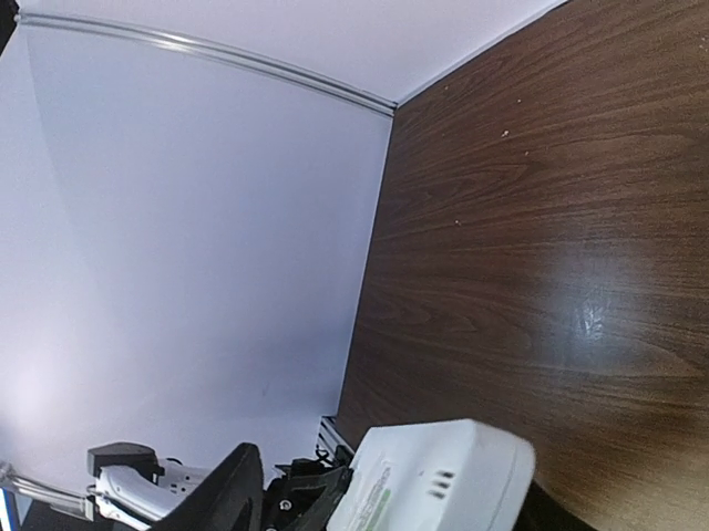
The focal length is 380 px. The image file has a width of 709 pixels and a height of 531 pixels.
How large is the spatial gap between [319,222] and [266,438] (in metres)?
0.48

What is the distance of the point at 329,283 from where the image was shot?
2.608ft

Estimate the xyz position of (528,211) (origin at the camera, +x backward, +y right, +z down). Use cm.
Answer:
(-39.0, 18.9, -5.8)

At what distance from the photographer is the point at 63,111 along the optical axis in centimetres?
56.4

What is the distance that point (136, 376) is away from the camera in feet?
2.07

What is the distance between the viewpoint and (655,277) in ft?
0.79

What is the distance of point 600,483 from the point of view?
0.23m

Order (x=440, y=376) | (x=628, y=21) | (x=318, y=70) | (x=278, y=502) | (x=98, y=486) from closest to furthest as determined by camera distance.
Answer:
(x=278, y=502) < (x=628, y=21) < (x=98, y=486) < (x=440, y=376) < (x=318, y=70)

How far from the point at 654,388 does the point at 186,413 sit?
2.505 ft

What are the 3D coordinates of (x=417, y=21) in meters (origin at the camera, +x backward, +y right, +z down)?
(-0.527, 0.094, -0.399)

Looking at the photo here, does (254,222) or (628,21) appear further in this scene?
(254,222)

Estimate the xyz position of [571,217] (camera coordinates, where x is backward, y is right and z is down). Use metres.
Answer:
(-0.335, 0.212, -0.046)

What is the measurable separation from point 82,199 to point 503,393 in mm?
779

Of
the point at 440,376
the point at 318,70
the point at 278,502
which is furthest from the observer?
the point at 318,70

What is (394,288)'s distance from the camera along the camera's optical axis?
63.1cm

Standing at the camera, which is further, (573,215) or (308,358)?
(308,358)

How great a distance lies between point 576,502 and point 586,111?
38.7cm

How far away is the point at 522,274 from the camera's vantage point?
38.3 cm

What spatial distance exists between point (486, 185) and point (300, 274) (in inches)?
17.16

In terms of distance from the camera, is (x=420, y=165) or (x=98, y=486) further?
(x=420, y=165)

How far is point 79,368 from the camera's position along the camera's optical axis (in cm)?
58.1

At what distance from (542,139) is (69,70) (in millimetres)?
892

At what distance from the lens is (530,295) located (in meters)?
0.37
